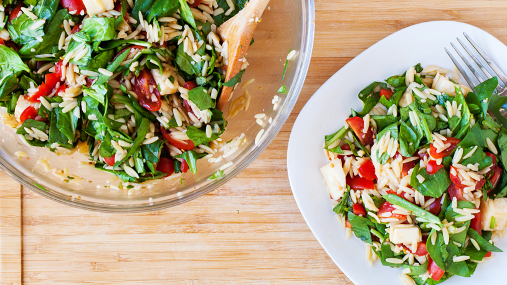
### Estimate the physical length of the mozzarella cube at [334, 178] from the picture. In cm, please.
3.1 cm

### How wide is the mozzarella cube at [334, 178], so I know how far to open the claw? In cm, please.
1.7 cm

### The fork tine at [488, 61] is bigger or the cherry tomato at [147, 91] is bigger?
the fork tine

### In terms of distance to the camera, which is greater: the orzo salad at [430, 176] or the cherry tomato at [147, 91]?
the orzo salad

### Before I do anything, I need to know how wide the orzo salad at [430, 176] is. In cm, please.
15.2 cm

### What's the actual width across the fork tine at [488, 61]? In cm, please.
0.4 cm

